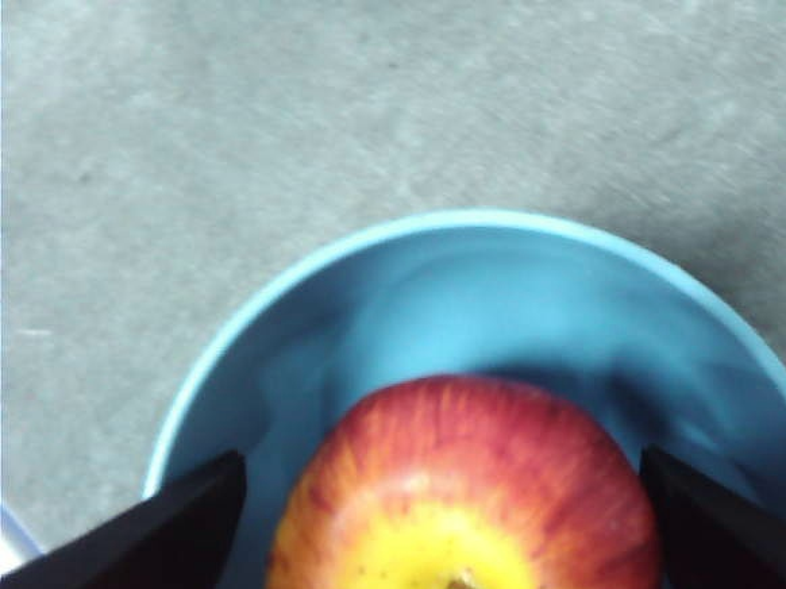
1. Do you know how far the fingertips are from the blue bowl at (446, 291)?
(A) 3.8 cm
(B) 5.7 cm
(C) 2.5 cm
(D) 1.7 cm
A
